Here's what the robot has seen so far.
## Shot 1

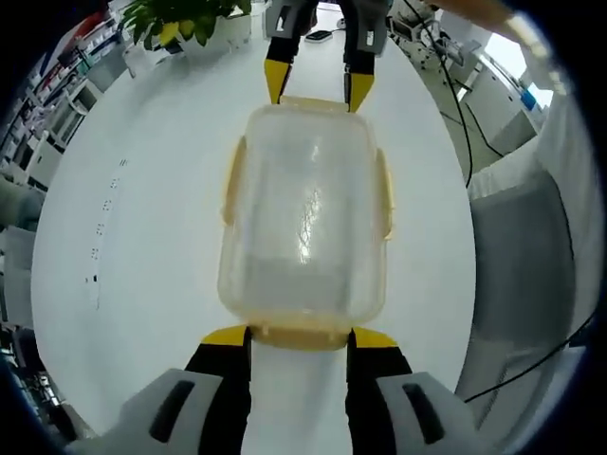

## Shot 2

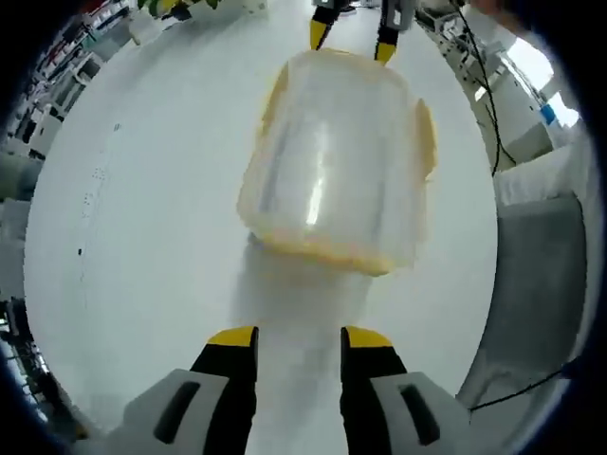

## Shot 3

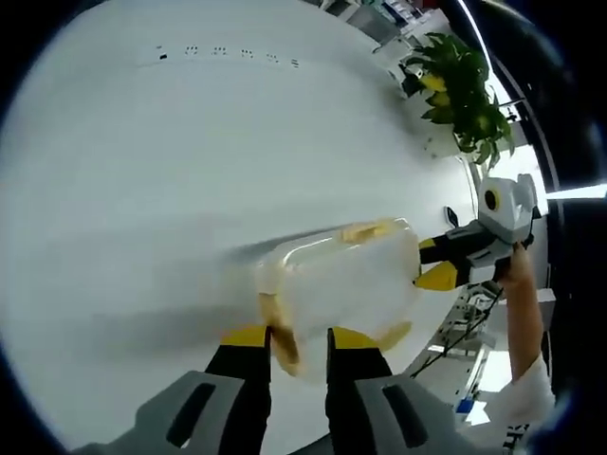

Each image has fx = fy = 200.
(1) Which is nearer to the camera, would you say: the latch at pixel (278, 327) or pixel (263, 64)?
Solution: The latch at pixel (278, 327)
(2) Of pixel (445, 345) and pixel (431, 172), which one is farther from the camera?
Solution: Pixel (445, 345)
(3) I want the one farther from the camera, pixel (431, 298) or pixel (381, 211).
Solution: Pixel (431, 298)
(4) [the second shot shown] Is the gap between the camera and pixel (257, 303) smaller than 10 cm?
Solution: No
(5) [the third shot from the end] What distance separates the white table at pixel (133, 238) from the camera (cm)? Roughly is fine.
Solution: 21 cm
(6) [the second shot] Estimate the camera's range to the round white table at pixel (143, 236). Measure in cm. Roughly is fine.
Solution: 16 cm
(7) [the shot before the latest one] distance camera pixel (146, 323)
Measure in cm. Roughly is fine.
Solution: 15 cm
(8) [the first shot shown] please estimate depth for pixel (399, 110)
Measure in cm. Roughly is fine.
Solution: 28 cm
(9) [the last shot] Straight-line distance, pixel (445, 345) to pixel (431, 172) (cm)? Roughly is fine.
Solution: 327 cm
